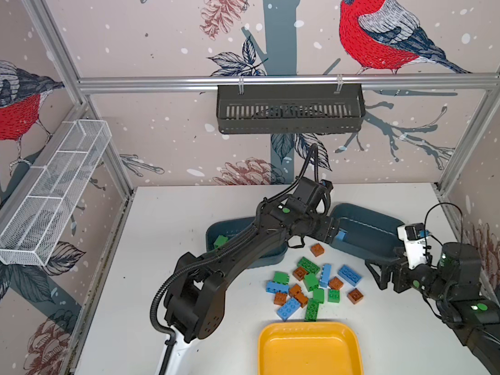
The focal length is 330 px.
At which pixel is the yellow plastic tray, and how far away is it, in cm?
(296, 357), 84.5 cm
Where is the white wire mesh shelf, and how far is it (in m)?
(34, 227), 0.732 m
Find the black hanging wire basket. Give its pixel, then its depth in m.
(265, 108), 1.102 m
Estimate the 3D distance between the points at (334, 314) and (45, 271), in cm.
76.8
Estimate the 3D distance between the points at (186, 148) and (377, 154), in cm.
68.7
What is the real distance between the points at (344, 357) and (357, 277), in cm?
23.2
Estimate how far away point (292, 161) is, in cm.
123.1
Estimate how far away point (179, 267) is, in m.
0.557
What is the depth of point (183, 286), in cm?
55.2
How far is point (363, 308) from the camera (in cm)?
93.9
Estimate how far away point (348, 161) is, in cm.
123.0
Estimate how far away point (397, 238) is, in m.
0.721
